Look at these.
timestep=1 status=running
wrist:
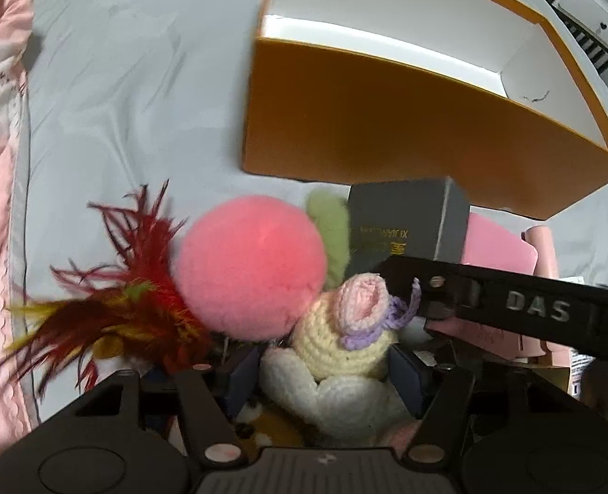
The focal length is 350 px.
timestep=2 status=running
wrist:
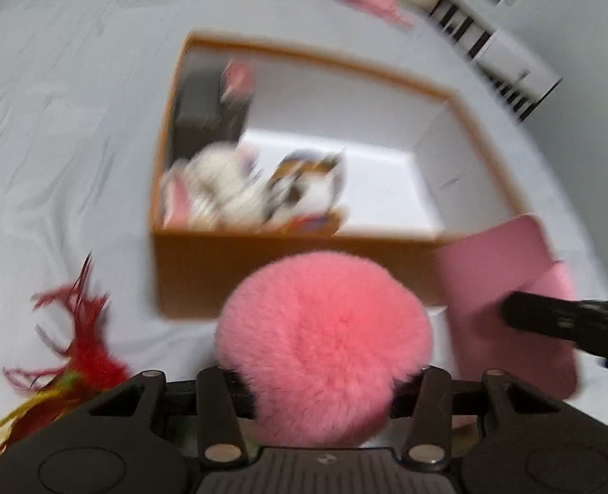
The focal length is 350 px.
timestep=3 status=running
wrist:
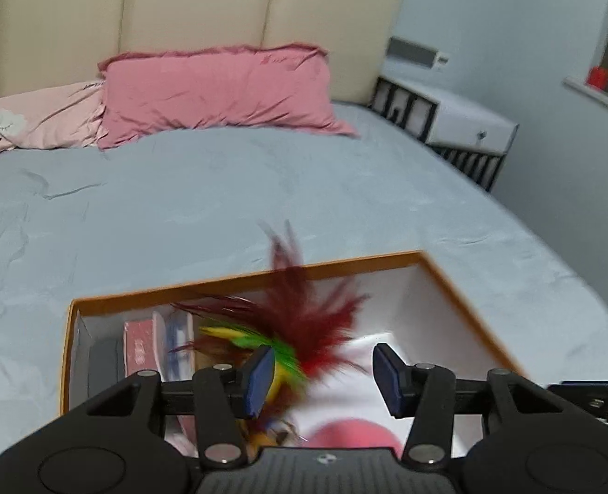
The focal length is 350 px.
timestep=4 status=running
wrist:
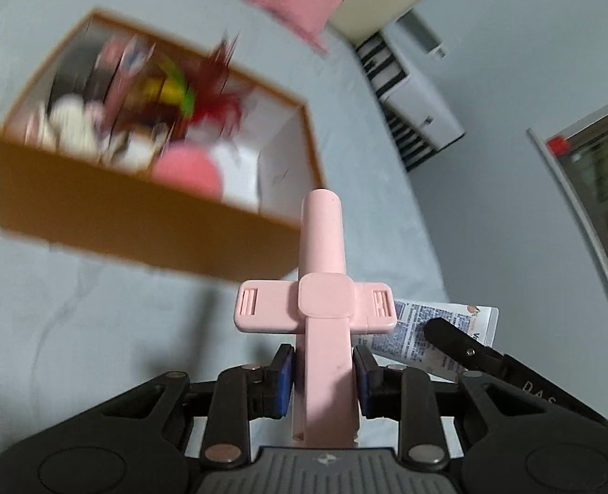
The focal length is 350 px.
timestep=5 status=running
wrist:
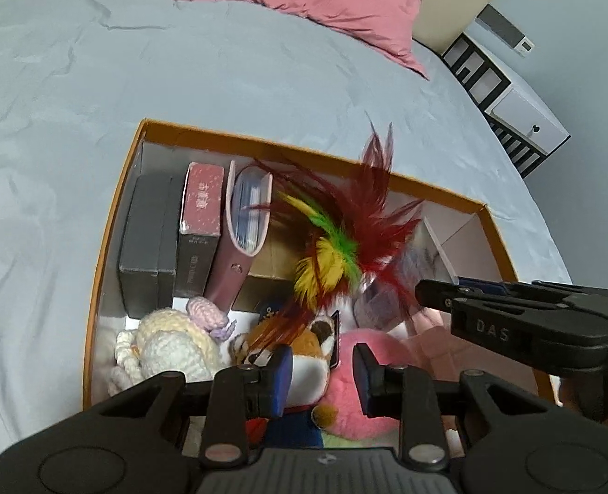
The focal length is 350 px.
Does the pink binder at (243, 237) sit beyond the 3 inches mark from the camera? yes
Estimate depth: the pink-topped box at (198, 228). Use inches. 7.6 inches
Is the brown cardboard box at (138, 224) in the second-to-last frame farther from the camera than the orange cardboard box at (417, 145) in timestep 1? yes
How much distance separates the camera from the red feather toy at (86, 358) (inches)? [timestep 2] 6.9 inches
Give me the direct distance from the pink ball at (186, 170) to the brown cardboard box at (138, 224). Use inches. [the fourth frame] 2.9 inches
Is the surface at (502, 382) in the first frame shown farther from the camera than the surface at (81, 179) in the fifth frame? no
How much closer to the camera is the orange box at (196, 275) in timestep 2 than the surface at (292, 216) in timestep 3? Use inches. 13.9 inches
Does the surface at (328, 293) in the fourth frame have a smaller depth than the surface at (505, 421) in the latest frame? no
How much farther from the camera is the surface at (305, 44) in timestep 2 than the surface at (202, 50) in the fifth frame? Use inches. 3.2 inches
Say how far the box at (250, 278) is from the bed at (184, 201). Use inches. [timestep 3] 13.2 inches
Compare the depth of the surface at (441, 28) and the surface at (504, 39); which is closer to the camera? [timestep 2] the surface at (504, 39)
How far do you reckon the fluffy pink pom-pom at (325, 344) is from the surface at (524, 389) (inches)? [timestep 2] 2.4 inches
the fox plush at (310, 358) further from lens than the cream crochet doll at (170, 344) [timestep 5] yes
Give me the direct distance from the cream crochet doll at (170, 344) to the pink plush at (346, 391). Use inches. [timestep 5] 4.3 inches
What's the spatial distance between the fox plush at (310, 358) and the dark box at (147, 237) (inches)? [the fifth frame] 4.8 inches
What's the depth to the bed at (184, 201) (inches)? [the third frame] 21.0 inches
